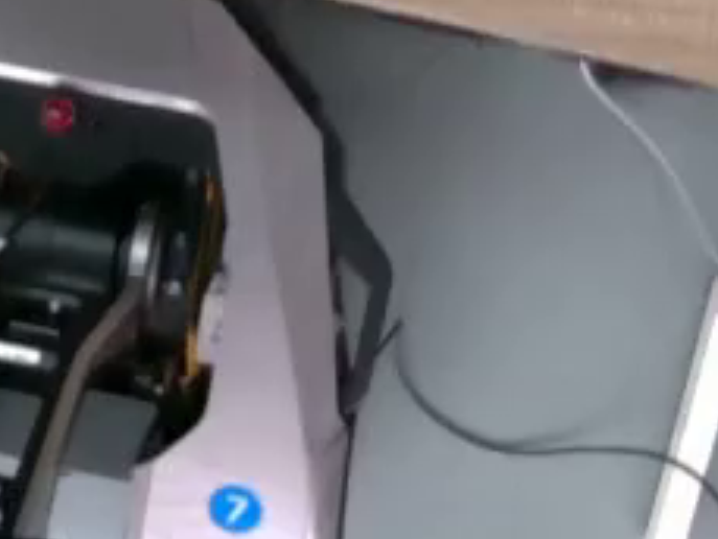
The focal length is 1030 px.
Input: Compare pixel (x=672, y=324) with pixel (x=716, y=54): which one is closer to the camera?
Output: pixel (x=716, y=54)
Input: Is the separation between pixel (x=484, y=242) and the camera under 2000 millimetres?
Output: yes
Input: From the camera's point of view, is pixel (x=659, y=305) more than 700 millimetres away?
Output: yes
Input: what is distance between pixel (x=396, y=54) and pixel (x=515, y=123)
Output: 134 millimetres
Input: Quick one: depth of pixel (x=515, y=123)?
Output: 1009 millimetres
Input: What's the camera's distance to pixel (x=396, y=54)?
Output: 992 millimetres
